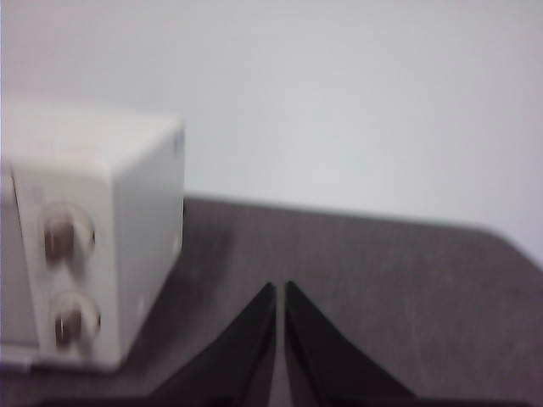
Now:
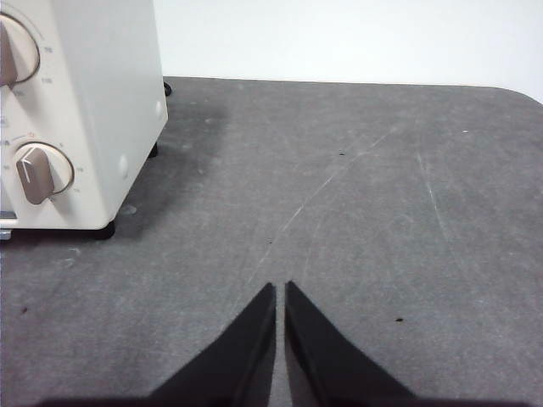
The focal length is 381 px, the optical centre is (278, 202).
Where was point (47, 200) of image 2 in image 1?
[73, 342]
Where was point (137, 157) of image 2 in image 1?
[151, 294]
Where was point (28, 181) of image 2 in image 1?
[62, 331]
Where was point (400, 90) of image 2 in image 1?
[391, 222]
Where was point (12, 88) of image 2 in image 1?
[65, 255]
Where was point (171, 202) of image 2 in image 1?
[176, 334]
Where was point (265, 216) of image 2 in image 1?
hidden
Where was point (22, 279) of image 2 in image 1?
out of view
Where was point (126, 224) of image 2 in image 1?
[133, 357]
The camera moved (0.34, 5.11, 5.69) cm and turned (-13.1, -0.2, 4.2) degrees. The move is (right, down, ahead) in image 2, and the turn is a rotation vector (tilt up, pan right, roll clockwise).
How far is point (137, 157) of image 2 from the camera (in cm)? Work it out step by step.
Same point in image 1: (151, 294)
Lens distortion: small
Corrected for the turn = (151, 294) rotated by (13.1, 0.2, -4.2) degrees = (160, 214)
Parallax in y = 214 - 157 = 57 px
Pixels from centre = 214 - 202 = 12 px
Depth = (focal length * move down - pixels from centre * move ahead) / parallax = (381 * 5.11 - 12 * 5.69) / 57 = (1946.91 - 68.28) / 57 = 1878.63 / 57 = 33.0 cm
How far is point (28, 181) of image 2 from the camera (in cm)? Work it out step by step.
Same point in image 1: (62, 331)
Lens distortion: small
Corrected for the turn = (62, 331) rotated by (13.1, 0.2, -4.2) degrees = (81, 254)
Parallax in y = 254 - 181 = 73 px
Pixels from centre = 254 - 202 = 52 px
Depth = (focal length * move down - pixels from centre * move ahead) / parallax = (381 * 5.11 - 52 * 5.69) / 73 = (1946.91 - 295.88) / 73 = 1651.03 / 73 = 22.6 cm
